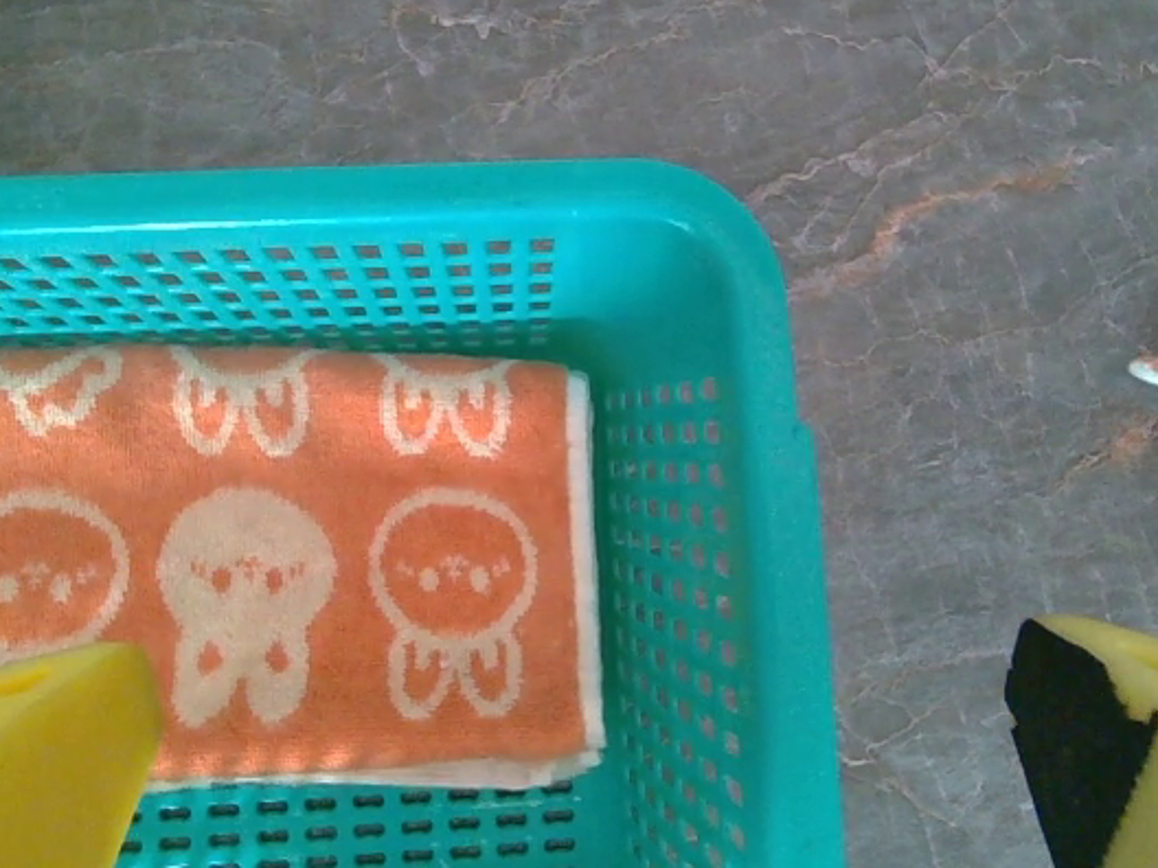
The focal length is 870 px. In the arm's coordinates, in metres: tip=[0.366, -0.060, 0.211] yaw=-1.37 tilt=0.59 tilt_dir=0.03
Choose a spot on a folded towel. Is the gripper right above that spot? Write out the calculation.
Folded towel: pixel (226, 562)
Spot straight below the gripper: (524, 532)
Error right in the picture ~ -0.086 m
Error up in the picture ~ -0.007 m
Picture right, in the arm's axes = (cos(yaw), sin(yaw)) = (cos(-1.37), sin(-1.37)) = (0.199, -0.980)
Picture up, in the arm's axes = (-sin(yaw), cos(yaw)) = (0.980, 0.199)
Move = error right * picture right + error up * picture up = -0.086 * (0.199, -0.980) + (-0.007) * (0.980, 0.199) = (-0.024, 0.083) m
New position = tip + move = (0.366, -0.060) + (-0.024, 0.083) = (0.342, 0.023) m
Length of the move = sqrt((-0.024)**2 + 0.083**2) = 0.086 m
Lined up (within 0.02 m)? 0.086 >= 0.02, so no
